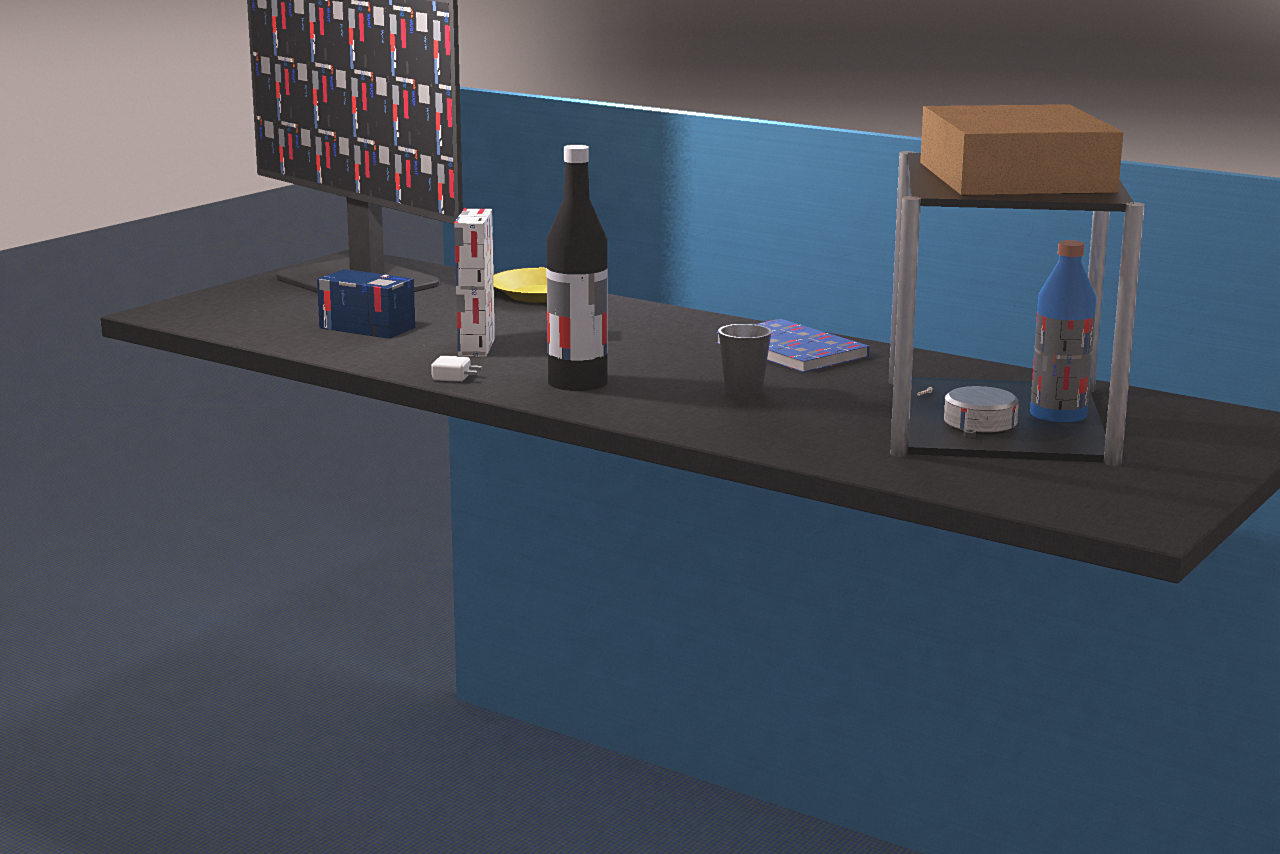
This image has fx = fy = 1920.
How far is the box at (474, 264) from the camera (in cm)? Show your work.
Actual size ≈ 19.4 cm
Endpoints: (473, 209), (476, 356)
Size in pixels = √((476 - 473)² + (356 - 209)²) = 147 px
Distance from the camera = focal length × actual size / size in pixels = 1920 × 19.4 / 147 = 253.4 cm
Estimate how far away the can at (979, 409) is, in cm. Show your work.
Actual size ≈ 8.2 cm
Endpoints: (945, 407), (1017, 412)
Size in pixels = √((1017 - 945)² + (412 - 407)²) = 72 px
Distance from the camera = focal length × actual size / size in pixels = 1920 × 8.2 / 72 = 218.7 cm
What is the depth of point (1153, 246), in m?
2.634
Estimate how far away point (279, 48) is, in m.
2.946
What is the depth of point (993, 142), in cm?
209.3
